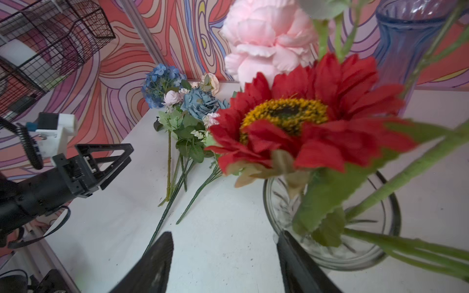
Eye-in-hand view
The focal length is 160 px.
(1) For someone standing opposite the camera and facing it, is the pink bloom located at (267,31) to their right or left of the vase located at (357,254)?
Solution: Right
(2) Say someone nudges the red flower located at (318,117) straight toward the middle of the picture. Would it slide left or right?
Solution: Left
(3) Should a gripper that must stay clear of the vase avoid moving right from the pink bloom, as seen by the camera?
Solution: Yes
